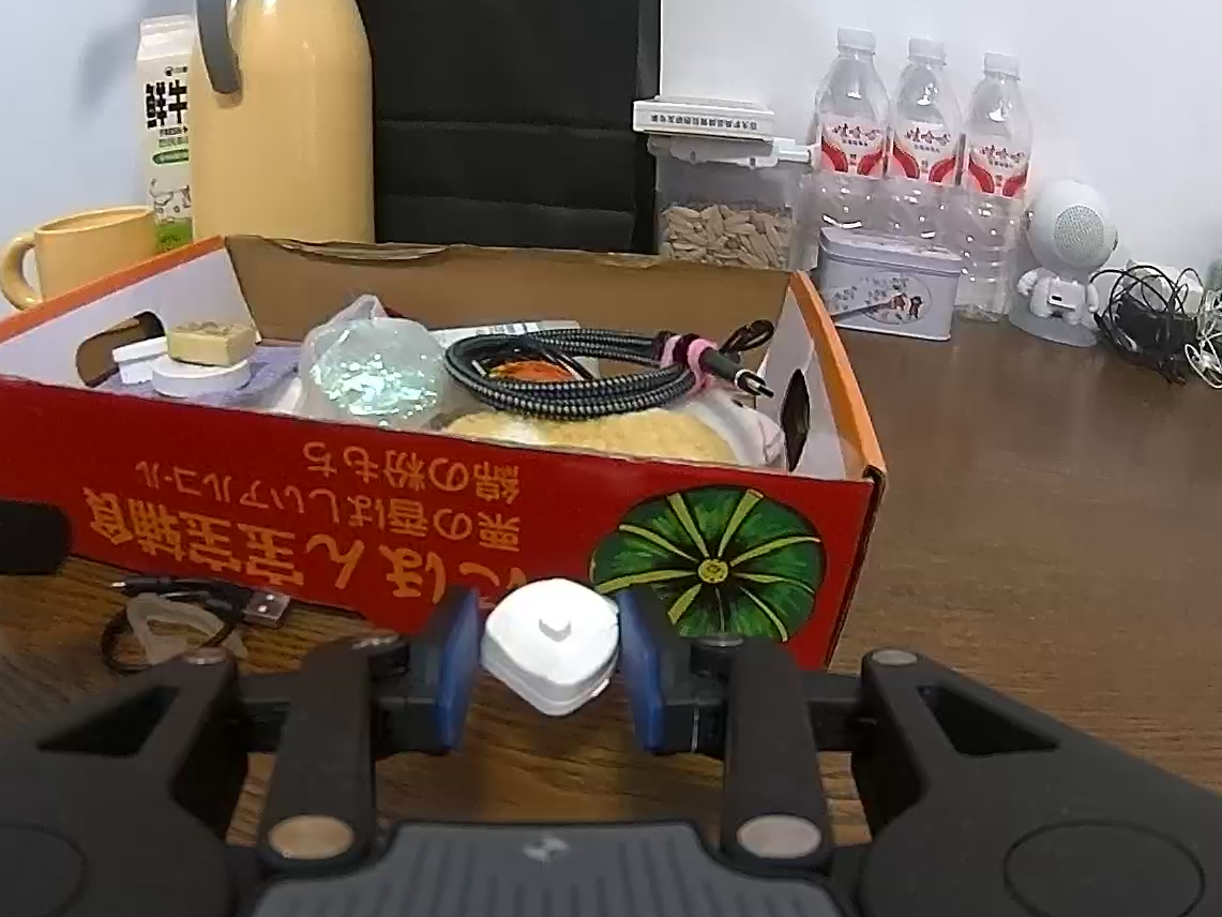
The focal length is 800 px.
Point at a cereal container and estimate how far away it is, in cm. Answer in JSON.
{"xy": [728, 200], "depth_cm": 55.2}
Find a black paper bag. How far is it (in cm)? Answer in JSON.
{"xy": [508, 6], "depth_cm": 55.4}
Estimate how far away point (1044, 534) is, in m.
0.288
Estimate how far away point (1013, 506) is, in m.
0.309
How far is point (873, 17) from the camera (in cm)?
57.3
